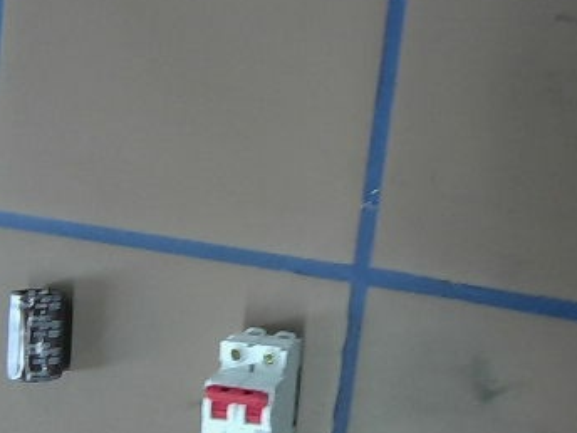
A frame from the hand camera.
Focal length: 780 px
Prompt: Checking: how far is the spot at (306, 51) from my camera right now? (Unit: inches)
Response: 17.5 in

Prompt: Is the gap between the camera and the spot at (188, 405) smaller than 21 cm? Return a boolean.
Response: false

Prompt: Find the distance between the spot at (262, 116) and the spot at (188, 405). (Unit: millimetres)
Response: 176 mm

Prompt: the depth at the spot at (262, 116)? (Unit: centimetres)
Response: 45.0 cm

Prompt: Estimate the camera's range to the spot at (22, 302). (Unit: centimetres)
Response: 45.0 cm

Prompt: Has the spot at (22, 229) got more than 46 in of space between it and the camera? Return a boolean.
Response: false

